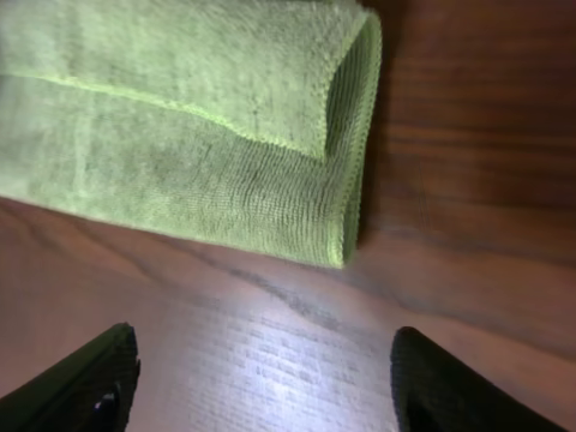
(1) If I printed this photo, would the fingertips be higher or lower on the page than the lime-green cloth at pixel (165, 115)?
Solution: lower
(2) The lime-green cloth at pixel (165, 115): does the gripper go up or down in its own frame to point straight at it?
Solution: up
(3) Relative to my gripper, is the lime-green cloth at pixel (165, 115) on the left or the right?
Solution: left
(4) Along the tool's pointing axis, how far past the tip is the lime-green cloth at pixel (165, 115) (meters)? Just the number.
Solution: 0.112
